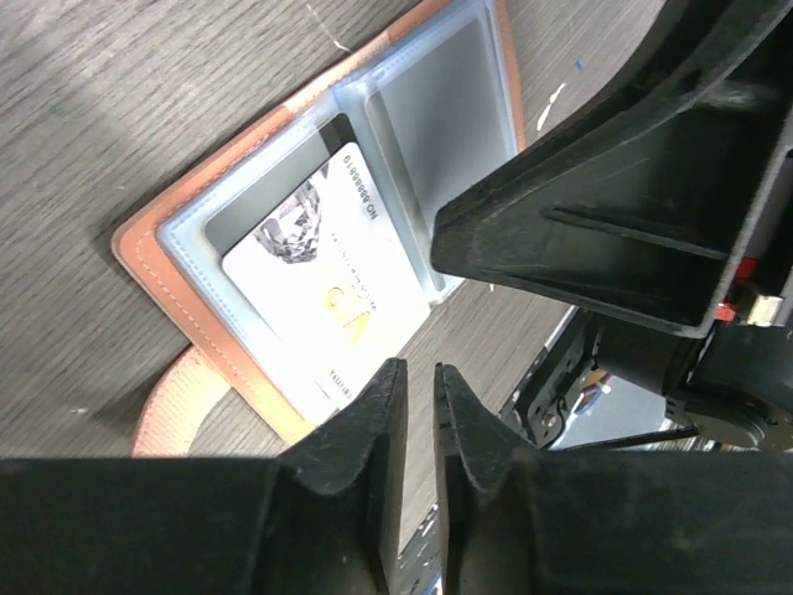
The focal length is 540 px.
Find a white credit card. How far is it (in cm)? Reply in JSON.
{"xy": [319, 267], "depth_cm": 16.7}
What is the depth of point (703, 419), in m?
0.319
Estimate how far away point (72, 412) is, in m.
0.132
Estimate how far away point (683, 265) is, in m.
0.150
